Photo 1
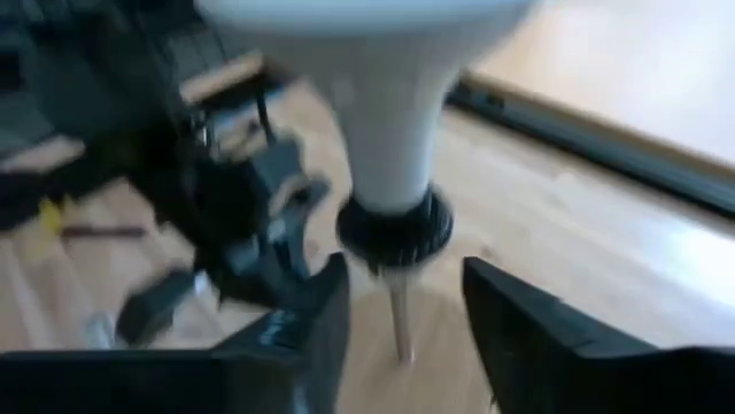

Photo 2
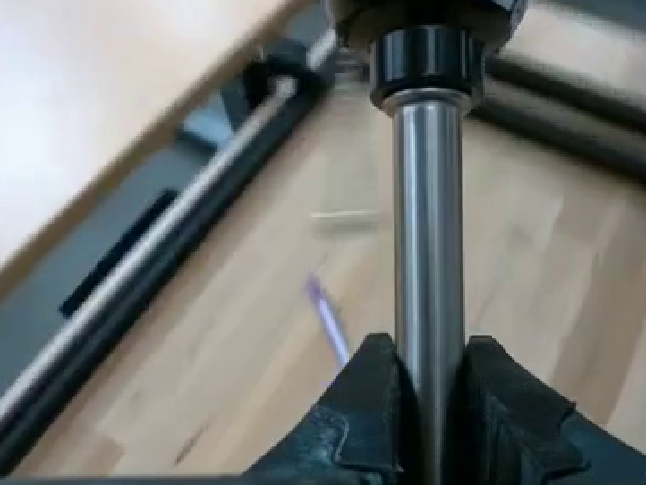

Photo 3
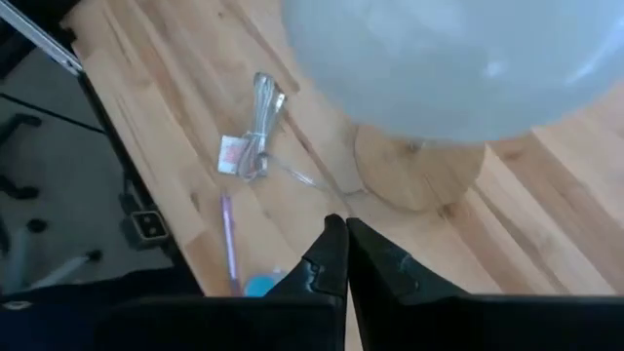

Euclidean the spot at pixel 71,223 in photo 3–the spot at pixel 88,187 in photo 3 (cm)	19
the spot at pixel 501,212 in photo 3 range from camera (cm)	35
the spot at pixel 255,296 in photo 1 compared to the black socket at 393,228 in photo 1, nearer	black socket at 393,228 in photo 1
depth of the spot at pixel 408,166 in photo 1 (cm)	13
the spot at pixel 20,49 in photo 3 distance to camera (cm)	56
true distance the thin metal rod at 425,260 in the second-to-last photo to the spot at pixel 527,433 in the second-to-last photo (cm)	3
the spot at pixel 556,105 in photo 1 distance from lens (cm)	61
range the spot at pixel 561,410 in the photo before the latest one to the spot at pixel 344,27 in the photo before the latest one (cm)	7
